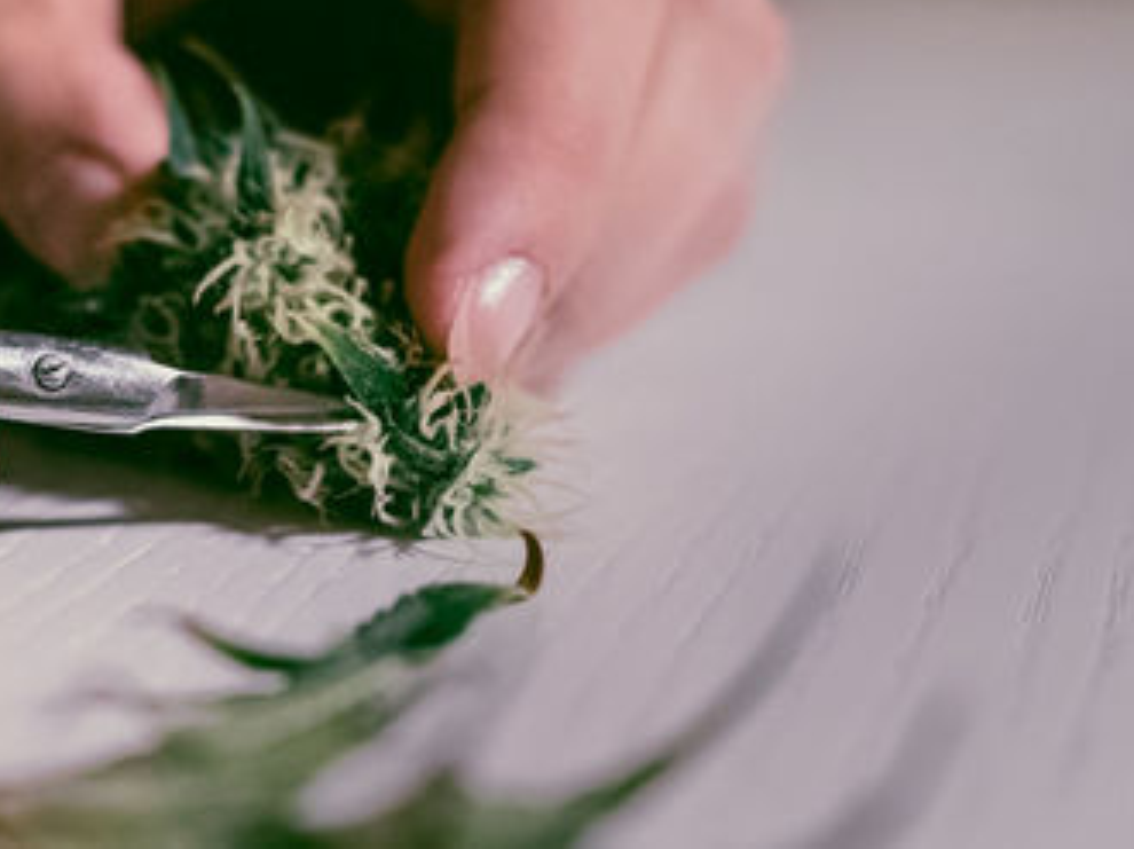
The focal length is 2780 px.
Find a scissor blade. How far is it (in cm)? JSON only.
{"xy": [249, 407], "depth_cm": 27.0}
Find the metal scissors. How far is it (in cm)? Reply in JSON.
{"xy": [135, 390], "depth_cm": 26.8}
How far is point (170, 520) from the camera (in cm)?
27.7
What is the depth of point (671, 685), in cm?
24.7
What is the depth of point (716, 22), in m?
0.369
